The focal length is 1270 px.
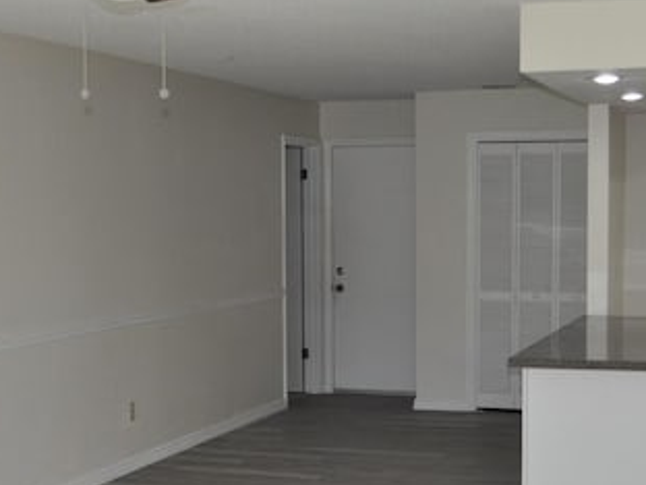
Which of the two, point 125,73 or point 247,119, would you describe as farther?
point 247,119

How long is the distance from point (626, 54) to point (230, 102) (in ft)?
11.7

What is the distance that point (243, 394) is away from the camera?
8472 millimetres

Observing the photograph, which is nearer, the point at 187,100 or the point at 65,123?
the point at 65,123

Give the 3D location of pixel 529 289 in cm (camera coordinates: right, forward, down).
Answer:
(143, 878, 32)

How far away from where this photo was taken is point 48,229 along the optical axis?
20.3 ft

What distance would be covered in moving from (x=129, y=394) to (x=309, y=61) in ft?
6.81

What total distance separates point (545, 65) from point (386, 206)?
4.47 m

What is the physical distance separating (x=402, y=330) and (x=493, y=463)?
2.69 meters

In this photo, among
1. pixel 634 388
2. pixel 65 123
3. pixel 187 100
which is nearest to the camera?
pixel 634 388

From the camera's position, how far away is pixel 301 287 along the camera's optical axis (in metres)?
9.89

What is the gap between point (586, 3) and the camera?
17.1 ft

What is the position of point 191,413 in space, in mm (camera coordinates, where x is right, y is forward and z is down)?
(-803, 7679, 1043)

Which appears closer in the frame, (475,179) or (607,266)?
(607,266)

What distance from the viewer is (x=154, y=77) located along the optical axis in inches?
285

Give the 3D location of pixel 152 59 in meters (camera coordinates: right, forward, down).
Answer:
(-0.92, 6.87, -0.98)

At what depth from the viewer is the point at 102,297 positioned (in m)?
6.69

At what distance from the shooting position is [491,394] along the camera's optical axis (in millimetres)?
8845

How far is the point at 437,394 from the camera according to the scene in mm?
8945

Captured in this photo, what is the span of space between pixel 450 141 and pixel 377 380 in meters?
2.03

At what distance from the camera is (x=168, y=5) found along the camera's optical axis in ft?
16.5

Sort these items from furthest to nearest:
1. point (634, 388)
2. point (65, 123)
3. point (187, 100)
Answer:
point (187, 100) > point (65, 123) > point (634, 388)

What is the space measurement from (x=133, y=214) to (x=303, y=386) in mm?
3277
